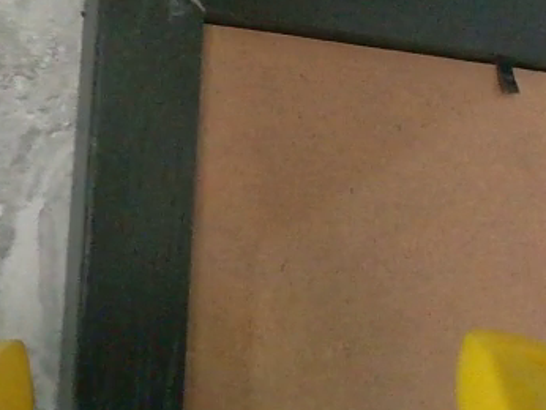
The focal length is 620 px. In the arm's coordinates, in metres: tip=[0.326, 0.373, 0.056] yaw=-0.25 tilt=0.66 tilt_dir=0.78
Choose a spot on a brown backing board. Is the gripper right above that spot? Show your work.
Brown backing board: pixel (395, 205)
Where the gripper would land: (208, 342)
Gap right in the picture ≈ 0.039 m
Gap up in the picture ≈ 0.023 m
Picture right, in the arm's axes = (cos(yaw), sin(yaw)) = (cos(-0.25), sin(-0.25)) = (0.969, -0.247)
Picture up, in the arm's axes = (-sin(yaw), cos(yaw)) = (0.247, 0.969)
Move = gap right * picture right + gap up * picture up = 0.039 * (0.969, -0.247) + 0.023 * (0.247, 0.969) = (0.043, 0.013) m
Goal = tip + move = (0.326, 0.373) + (0.043, 0.013) = (0.369, 0.386) m
Distance to move = sqrt(0.043^2 + 0.013^2) = 0.045 m
Lined up (within 0.02 m)? 0.045 >= 0.02, so no
